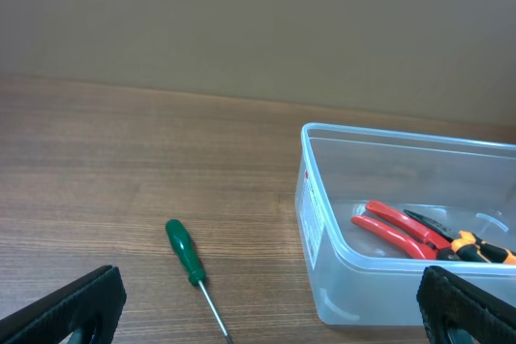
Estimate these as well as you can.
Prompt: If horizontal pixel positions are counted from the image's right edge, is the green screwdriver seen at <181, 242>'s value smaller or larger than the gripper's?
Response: Larger.

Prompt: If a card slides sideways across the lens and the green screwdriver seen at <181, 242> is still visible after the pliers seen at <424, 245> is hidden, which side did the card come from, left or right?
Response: Right.

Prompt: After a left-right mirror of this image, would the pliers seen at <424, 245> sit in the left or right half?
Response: Left.

